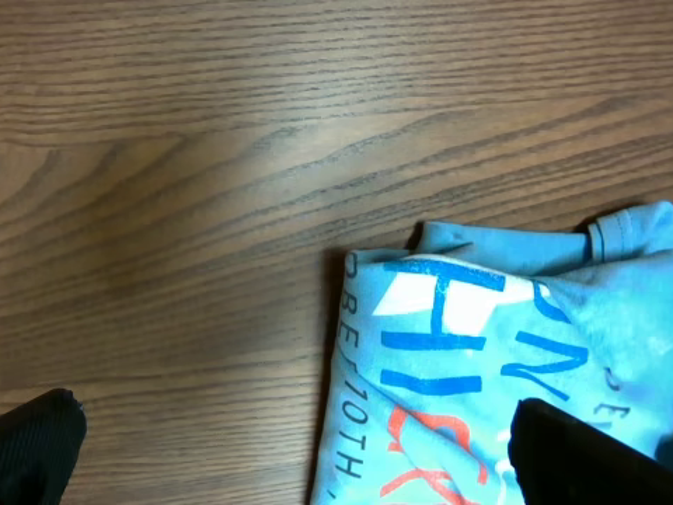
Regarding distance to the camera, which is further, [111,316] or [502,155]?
[502,155]

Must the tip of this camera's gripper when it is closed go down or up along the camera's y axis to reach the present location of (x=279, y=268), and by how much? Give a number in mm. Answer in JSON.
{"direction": "up", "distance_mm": 25}

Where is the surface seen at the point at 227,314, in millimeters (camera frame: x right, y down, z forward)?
(-59, 34, 244)

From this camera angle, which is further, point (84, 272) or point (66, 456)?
point (84, 272)

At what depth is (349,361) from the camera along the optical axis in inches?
8.53

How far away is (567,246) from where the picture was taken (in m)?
0.26

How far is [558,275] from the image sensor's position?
246 millimetres

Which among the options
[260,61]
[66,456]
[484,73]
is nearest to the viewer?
[66,456]

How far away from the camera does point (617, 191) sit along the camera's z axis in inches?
10.75

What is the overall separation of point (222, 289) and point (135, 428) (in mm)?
95

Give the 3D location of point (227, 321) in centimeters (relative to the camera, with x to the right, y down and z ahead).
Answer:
(-5.9, 3.8, 24.4)

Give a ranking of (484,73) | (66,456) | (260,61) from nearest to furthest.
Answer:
(66,456) < (260,61) < (484,73)

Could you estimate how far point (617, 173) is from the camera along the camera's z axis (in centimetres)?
27.1

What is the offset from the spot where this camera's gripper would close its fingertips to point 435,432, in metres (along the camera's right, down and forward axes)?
(0.056, 0.053, 0.129)

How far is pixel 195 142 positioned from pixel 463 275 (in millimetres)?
143

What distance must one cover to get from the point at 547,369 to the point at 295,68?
189mm

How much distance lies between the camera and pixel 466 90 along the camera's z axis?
24.5 cm

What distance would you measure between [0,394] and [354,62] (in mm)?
256

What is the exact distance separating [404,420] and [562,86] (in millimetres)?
194

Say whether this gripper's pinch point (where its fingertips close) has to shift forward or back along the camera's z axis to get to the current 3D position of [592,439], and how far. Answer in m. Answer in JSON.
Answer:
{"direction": "back", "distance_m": 0.018}

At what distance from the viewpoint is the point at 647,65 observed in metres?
0.26

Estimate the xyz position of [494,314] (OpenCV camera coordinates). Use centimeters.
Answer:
(7.0, 2.8, 20.9)

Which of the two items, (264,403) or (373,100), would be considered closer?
(373,100)

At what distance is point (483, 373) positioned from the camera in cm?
21.4

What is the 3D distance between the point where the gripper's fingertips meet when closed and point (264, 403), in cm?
17.4

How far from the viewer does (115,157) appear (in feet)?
0.71

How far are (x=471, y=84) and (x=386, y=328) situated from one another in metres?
0.14
